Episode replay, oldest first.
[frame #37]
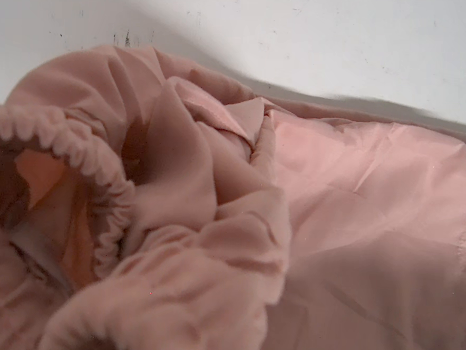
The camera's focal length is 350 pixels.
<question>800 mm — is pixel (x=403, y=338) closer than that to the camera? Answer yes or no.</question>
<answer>Yes.</answer>
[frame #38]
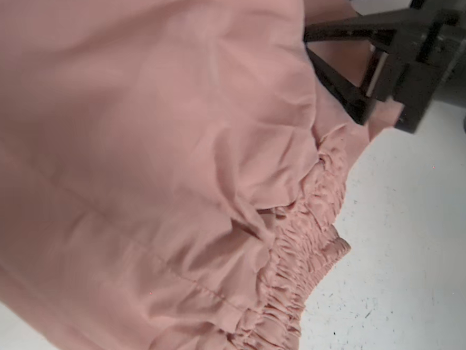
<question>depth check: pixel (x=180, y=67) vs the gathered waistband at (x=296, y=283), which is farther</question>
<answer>gathered waistband at (x=296, y=283)</answer>
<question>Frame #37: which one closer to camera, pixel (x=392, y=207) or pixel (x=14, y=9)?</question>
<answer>pixel (x=14, y=9)</answer>
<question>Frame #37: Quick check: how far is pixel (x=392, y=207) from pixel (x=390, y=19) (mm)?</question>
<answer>162</answer>
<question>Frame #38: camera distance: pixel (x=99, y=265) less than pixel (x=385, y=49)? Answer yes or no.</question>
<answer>Yes.</answer>
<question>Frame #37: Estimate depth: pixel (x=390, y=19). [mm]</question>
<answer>379</answer>
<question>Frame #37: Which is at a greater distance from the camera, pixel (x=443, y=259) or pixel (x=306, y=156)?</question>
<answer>pixel (x=443, y=259)</answer>
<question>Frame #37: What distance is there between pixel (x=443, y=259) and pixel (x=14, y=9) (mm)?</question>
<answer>426</answer>
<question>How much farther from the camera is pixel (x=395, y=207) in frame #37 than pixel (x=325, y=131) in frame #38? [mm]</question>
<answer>92</answer>
